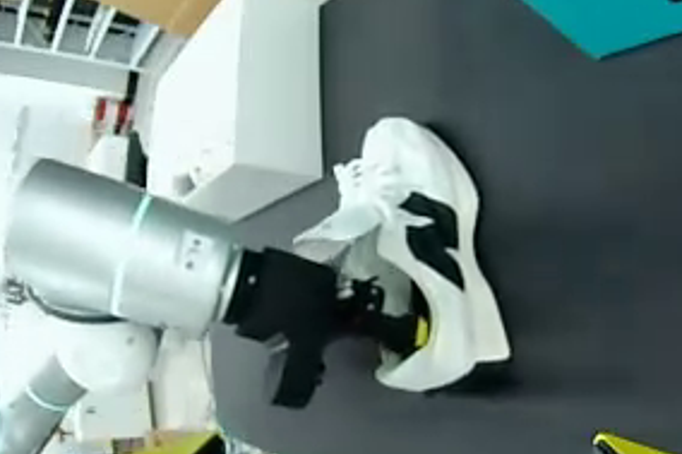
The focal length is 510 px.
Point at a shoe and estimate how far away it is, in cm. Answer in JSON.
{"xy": [399, 227], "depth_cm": 44.2}
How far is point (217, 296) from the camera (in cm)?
34.6
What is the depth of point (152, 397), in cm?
356.9
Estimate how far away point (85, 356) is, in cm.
36.1
